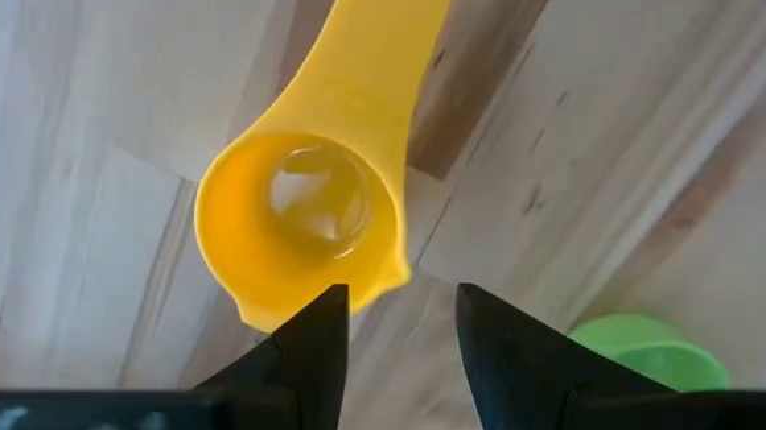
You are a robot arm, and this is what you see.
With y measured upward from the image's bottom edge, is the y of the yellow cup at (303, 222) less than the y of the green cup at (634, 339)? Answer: no
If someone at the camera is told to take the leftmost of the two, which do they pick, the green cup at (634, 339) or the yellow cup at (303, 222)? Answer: the yellow cup
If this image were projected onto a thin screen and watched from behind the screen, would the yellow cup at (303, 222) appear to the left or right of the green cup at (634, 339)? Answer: right
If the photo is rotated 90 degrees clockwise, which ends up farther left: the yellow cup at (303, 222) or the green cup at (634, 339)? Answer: the green cup
